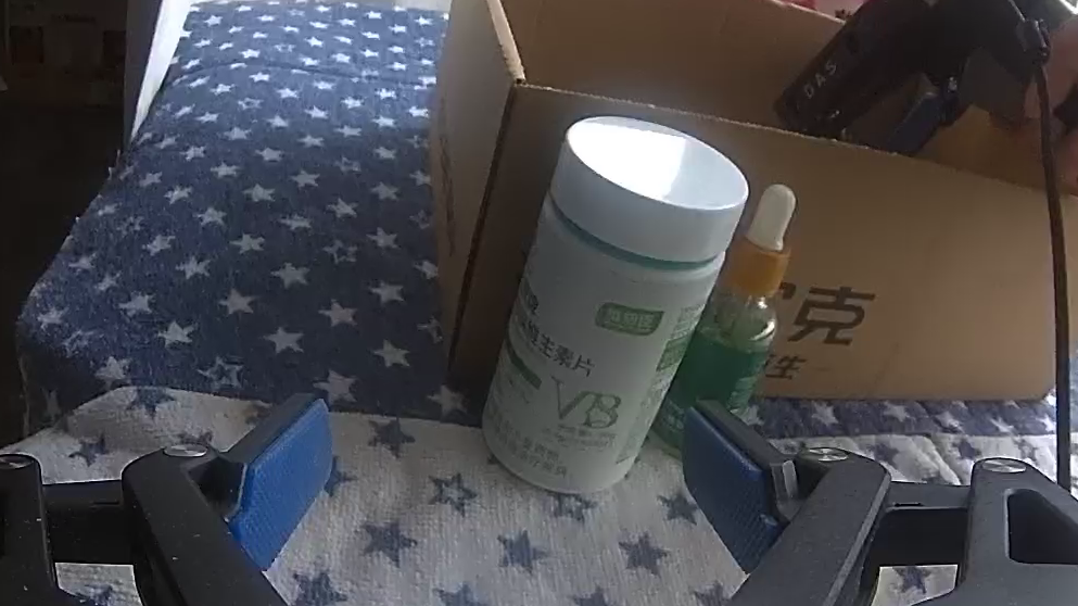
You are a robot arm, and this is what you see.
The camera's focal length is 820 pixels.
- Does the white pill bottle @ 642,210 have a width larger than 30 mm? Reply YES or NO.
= YES
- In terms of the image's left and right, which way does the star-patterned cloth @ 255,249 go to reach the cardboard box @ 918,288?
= right
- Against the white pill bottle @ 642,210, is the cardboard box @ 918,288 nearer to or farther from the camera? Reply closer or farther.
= farther
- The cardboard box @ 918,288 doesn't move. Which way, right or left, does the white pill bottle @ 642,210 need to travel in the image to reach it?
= right
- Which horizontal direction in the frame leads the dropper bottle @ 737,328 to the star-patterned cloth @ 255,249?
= left
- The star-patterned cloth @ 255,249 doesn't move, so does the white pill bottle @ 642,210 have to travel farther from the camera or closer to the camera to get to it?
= farther
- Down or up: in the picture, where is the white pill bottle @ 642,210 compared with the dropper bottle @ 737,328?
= up
